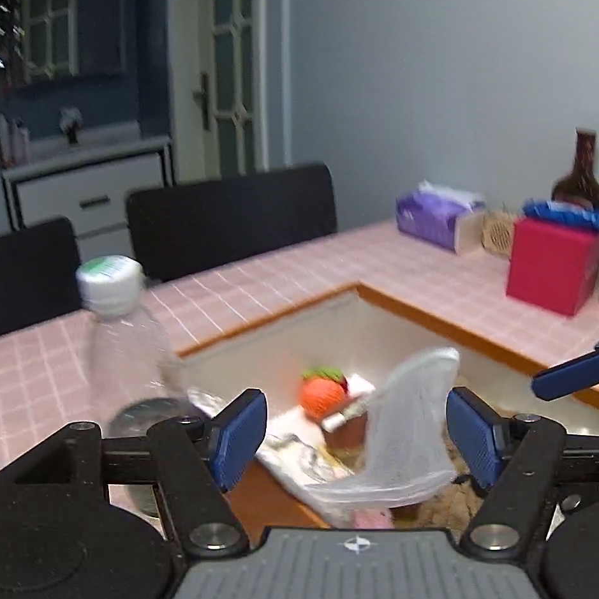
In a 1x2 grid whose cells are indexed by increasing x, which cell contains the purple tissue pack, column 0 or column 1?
column 1

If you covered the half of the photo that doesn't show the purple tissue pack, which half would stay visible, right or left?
right

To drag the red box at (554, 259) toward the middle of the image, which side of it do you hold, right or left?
left

